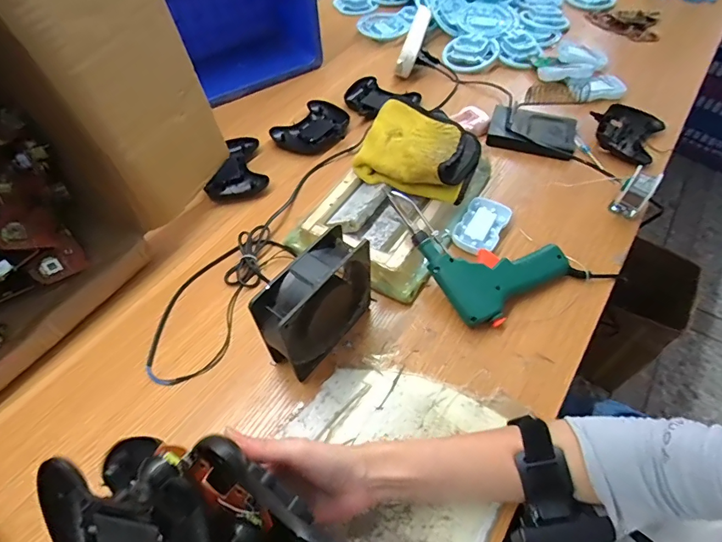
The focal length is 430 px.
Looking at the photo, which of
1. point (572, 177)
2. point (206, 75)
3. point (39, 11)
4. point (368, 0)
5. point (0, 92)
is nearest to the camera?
point (39, 11)

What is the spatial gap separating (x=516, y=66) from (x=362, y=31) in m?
0.317

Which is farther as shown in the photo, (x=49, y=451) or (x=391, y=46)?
(x=391, y=46)

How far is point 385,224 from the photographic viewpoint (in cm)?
53.8

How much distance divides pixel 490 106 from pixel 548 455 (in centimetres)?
62.7

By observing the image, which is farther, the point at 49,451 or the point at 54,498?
the point at 49,451

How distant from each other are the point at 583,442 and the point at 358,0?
100.6cm

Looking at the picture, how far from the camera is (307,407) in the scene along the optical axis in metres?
0.424

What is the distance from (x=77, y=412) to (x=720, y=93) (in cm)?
223.4

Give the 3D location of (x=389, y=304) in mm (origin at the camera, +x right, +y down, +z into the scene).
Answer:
(33, 39, 499)

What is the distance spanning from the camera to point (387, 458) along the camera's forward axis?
1.106ft

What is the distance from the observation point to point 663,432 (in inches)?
11.97

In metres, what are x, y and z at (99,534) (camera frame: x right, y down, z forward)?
(-0.172, 0.173, 0.284)

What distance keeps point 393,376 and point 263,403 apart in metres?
0.134

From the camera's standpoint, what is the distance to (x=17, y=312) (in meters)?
0.474

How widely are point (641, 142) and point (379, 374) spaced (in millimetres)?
567

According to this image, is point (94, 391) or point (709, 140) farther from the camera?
point (709, 140)

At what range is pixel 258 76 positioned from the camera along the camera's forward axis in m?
0.839

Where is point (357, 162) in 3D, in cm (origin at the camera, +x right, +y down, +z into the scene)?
(-0.4, -14.1, 55.9)

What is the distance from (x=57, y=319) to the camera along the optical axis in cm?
47.0

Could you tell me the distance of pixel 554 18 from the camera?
35.06 inches

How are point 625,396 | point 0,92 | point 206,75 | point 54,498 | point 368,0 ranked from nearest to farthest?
point 54,498 < point 0,92 < point 206,75 < point 368,0 < point 625,396

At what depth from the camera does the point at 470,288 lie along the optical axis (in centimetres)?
47.0
